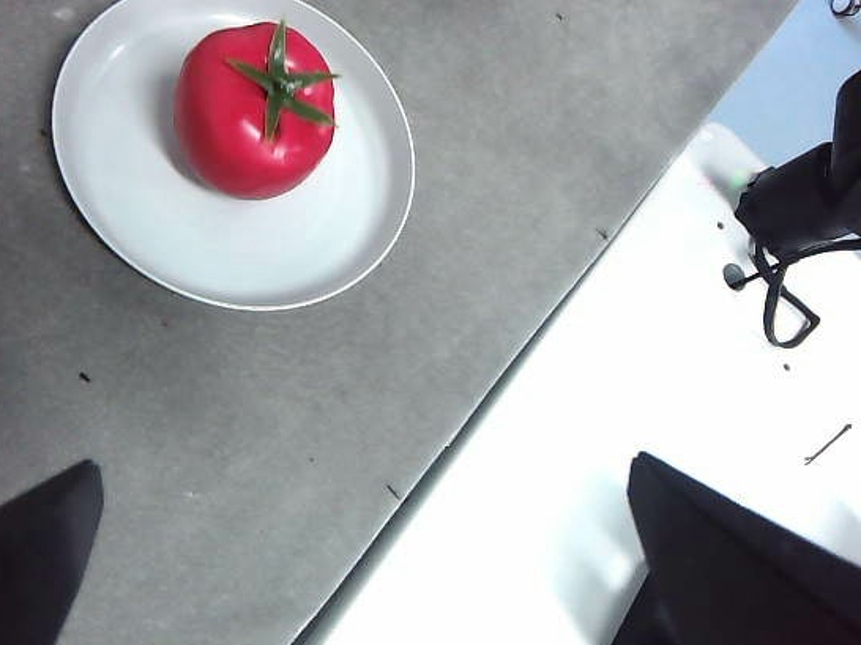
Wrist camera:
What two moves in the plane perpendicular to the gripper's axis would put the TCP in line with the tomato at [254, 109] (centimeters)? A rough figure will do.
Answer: left: 5, up: 4
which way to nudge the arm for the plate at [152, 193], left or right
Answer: left
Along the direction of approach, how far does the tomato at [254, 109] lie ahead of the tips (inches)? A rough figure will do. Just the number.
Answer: 9
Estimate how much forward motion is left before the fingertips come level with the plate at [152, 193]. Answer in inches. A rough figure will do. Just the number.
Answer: 10
